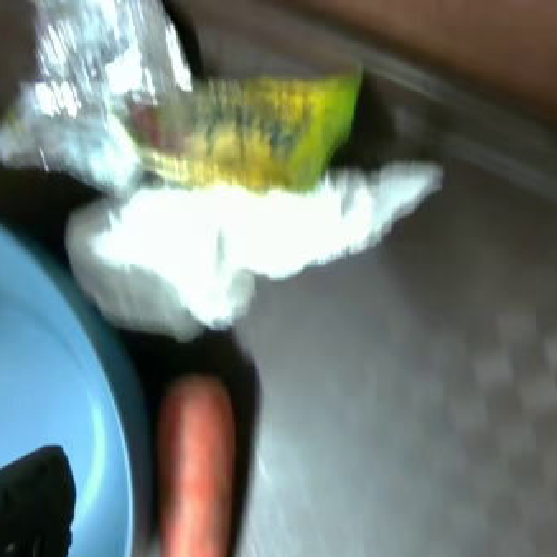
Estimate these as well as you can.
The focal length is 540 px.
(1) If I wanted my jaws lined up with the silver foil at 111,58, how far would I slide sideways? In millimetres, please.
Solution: 76 mm left
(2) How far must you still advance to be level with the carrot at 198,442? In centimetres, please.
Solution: about 7.6 cm
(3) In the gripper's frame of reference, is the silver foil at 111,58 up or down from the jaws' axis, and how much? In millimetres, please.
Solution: 69 mm up
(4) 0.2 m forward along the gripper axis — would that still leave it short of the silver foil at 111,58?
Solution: no
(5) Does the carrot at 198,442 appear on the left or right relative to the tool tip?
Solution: left
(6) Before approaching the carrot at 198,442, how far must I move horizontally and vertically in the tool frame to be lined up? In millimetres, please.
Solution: 43 mm left and 53 mm down
